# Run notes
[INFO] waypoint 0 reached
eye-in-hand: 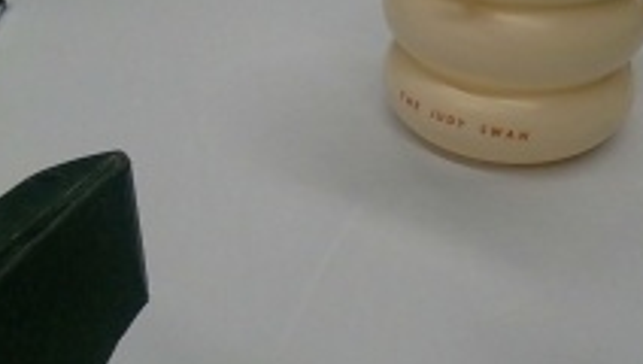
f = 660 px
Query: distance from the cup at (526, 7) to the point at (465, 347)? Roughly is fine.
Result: 11 cm
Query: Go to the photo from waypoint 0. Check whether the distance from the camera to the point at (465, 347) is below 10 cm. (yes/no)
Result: no
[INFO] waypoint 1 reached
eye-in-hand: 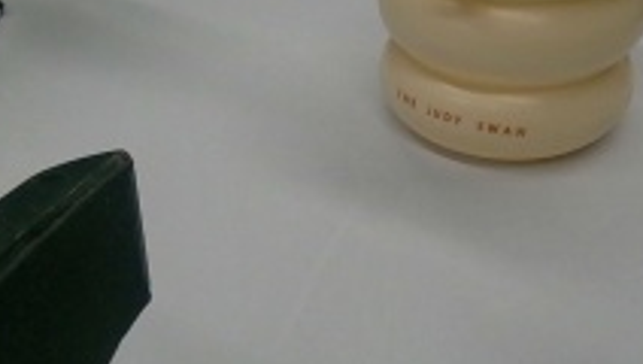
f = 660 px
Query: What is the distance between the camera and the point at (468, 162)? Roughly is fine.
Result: 25 cm
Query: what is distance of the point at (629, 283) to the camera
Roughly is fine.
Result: 19 cm
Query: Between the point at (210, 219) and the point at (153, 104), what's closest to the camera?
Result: the point at (210, 219)
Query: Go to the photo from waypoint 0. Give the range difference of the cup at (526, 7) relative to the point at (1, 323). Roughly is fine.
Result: 14 cm
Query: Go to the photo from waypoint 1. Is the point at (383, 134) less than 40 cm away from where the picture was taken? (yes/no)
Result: yes
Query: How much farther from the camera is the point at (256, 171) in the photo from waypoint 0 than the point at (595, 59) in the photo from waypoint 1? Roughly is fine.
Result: 4 cm
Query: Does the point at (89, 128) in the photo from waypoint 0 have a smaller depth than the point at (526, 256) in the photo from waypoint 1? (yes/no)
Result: no
